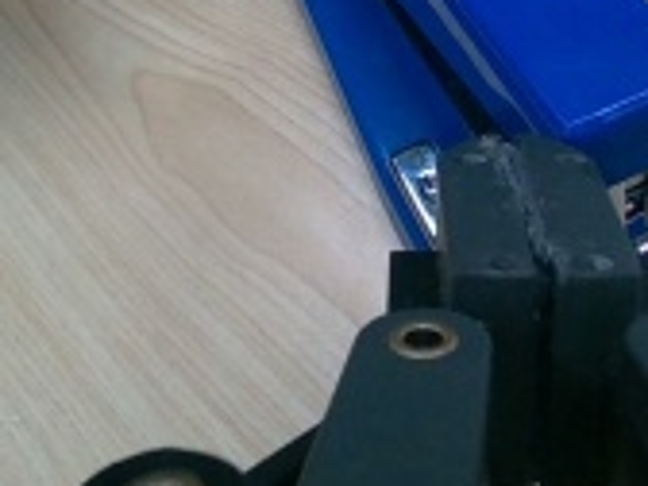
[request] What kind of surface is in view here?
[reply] It is a light surface with a wood-grain pattern.
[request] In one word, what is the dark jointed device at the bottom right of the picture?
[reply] Gripper
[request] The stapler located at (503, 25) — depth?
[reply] Depth: 9.6 centimeters.
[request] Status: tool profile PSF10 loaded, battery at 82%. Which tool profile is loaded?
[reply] The loaded tool profile is PSF10.
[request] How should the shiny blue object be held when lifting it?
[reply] Firmly, by its blue body
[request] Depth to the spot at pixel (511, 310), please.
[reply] 7.6 centimeters from the camera.
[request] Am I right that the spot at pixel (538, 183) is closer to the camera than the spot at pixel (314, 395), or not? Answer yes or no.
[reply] Yes.
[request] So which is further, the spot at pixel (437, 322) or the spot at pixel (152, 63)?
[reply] The spot at pixel (152, 63), it's more distant.
